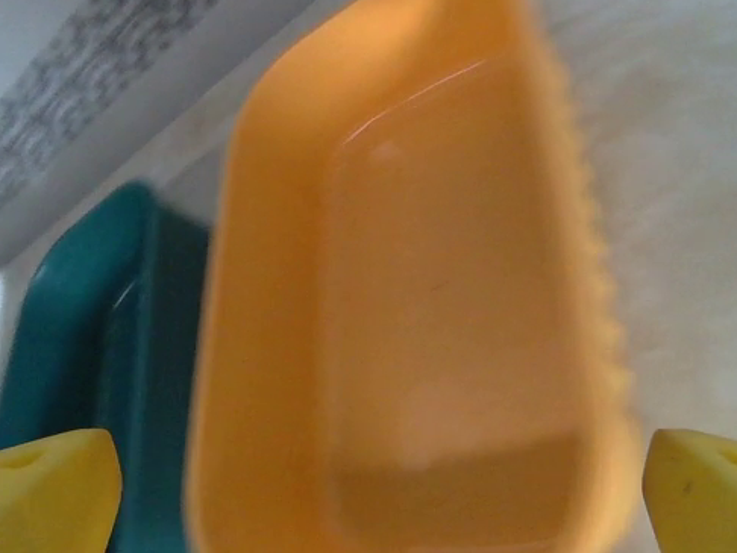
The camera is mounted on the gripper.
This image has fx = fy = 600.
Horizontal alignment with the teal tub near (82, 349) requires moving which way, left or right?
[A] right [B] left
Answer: [B] left
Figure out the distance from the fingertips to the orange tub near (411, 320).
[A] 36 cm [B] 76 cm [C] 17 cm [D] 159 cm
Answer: [C] 17 cm
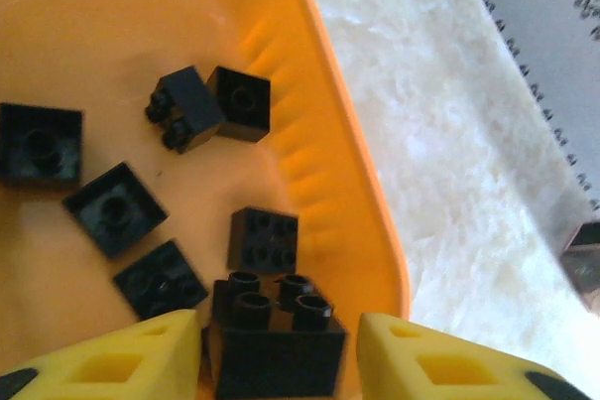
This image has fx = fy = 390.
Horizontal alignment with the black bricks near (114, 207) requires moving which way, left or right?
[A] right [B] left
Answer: [B] left
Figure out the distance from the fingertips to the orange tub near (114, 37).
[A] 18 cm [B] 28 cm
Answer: [A] 18 cm
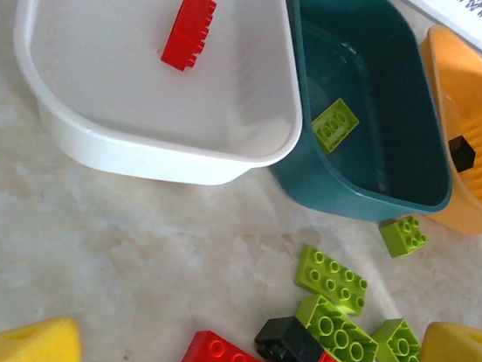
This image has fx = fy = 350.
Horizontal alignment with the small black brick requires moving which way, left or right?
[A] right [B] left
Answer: [A] right
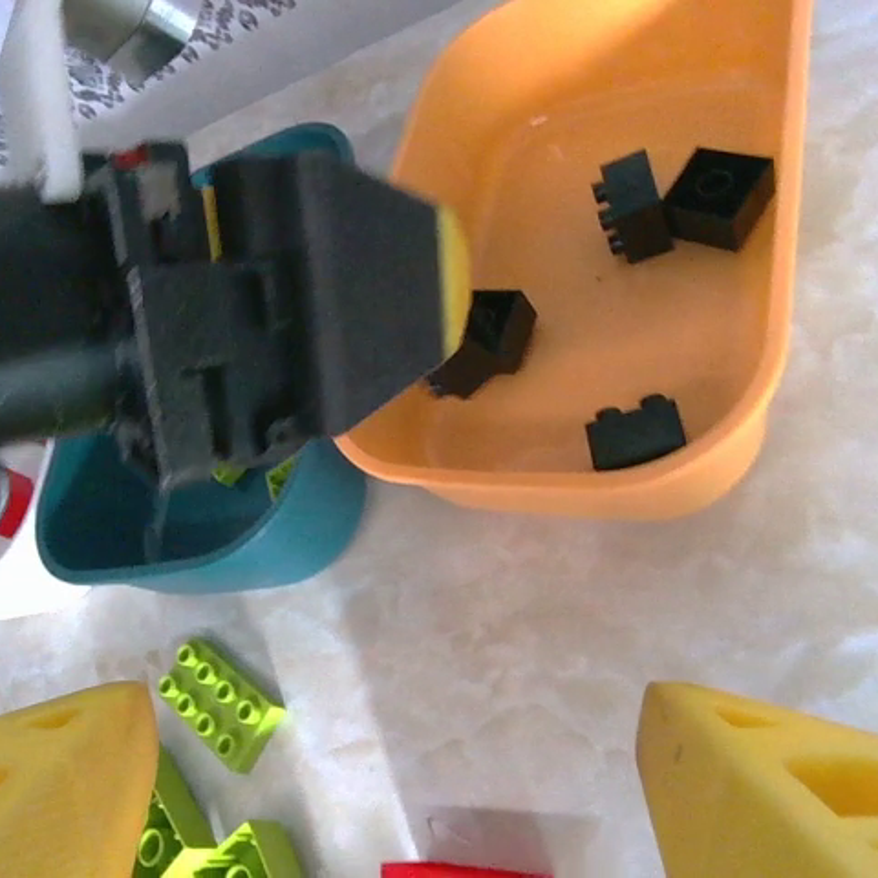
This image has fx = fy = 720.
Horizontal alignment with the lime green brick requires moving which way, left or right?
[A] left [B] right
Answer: [A] left
